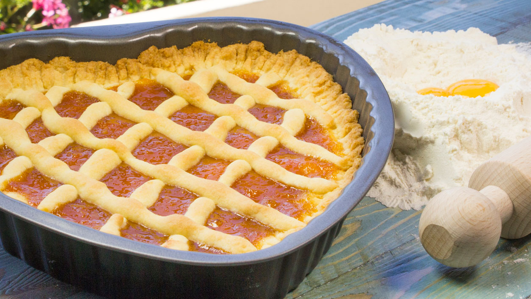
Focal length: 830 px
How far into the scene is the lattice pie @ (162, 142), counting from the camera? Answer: 49 cm
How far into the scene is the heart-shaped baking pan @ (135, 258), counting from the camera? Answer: 37 cm
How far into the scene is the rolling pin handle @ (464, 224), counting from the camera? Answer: 40 cm
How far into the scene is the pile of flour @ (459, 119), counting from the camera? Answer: 48 cm
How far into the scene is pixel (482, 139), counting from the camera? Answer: 49 cm
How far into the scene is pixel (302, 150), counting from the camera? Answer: 49 cm
